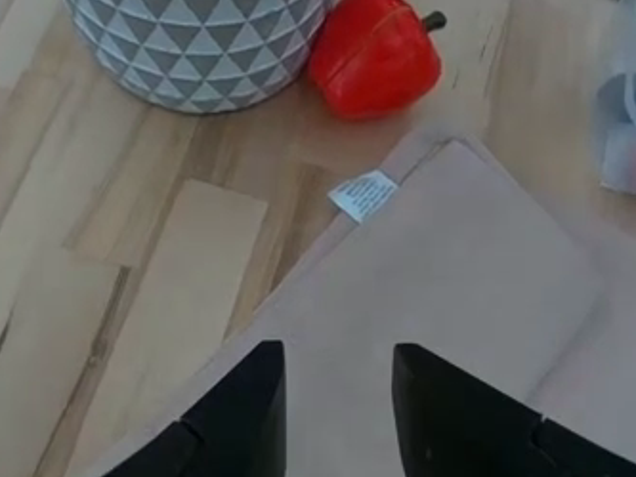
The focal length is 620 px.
After the gripper moves 2.5 in in its pointing direction, are the fingertips short of the point level with the patterned white pot @ (195, 6)? True or false?
=> true
Which direction, right or left, would a robot push the small white tag to get it to the patterned white pot @ (195, 6)?
=> left
Using the patterned white pot @ (195, 6) as the origin, is the small white tag up or down along the image's vertical axis?
=> down
